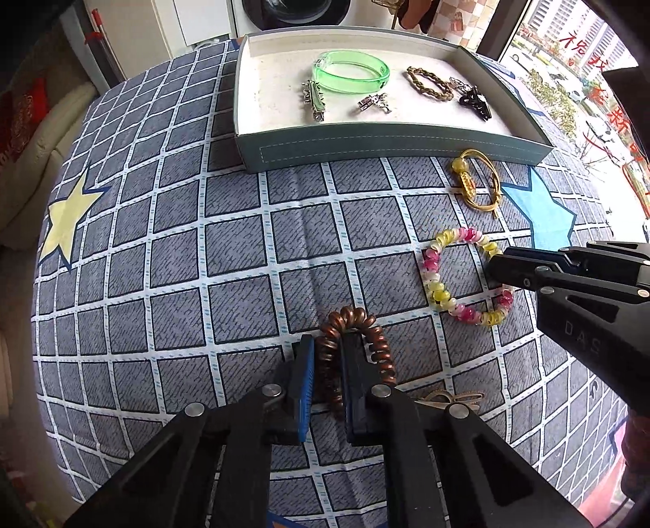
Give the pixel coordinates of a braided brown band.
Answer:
(429,81)

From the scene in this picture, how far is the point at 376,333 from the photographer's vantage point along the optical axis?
122 mm

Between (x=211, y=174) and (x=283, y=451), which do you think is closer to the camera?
(x=283, y=451)

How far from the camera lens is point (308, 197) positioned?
0.15 meters

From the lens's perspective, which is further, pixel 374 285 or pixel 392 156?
pixel 392 156

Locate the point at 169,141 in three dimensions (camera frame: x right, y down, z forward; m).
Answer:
(-0.138, -0.119, 0.162)

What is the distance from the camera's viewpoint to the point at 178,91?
7.32 inches

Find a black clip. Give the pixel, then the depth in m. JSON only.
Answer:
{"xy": [473, 102], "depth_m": 0.177}

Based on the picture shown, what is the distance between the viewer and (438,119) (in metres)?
0.18

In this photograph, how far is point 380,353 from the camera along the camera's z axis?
0.390ft

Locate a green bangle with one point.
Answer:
[349,73]

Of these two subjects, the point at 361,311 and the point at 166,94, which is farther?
the point at 166,94

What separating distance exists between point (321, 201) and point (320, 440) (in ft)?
0.46

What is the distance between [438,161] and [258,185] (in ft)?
0.45

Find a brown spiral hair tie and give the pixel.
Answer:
(375, 345)

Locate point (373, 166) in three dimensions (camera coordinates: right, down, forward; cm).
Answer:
(3.2, -7.7, 16.0)

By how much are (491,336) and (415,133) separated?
141 mm

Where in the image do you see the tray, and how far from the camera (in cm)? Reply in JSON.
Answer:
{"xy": [386, 144], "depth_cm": 14.8}

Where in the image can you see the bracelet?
[436, 284]

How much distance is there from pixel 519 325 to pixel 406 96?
0.22 metres

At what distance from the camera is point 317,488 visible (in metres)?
0.10

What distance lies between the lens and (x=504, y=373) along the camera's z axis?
0.415 feet

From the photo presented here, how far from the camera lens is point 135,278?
0.13 meters
